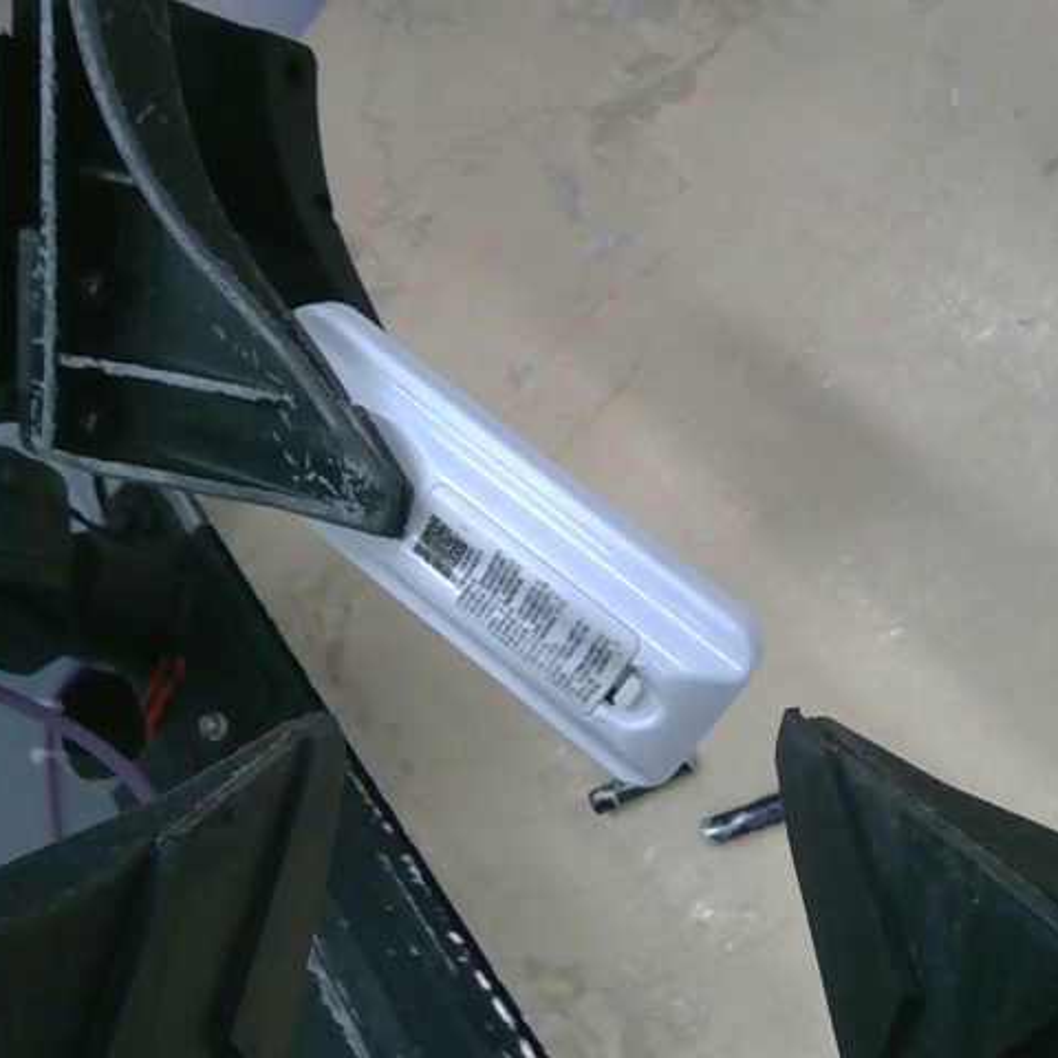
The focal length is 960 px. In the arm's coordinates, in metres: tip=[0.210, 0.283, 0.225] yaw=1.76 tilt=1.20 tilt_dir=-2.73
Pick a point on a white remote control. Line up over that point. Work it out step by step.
White remote control: pixel (565, 600)
Spot straight below the gripper: (878, 797)
Offset right in the picture ≈ -0.022 m
Offset up in the picture ≈ 0.031 m
Picture right, in the arm's axes = (cos(yaw), sin(yaw)) = (cos(1.76), sin(1.76)) = (-0.188, 0.982)
Picture up, in the arm's axes = (-sin(yaw), cos(yaw)) = (-0.982, -0.188)
Move = offset right × picture right + offset up × picture up = -0.022 × (-0.188, 0.982) + 0.031 × (-0.982, -0.188) = (-0.026, -0.027) m
Target = tip + move = (0.210, 0.283) + (-0.026, -0.027) = (0.184, 0.256) m
Length of the move = √((-0.026)² + (-0.027)²) = 0.037 m
Lined up before moving (within 0.02 m)? 0.037 ≥ 0.02, so no
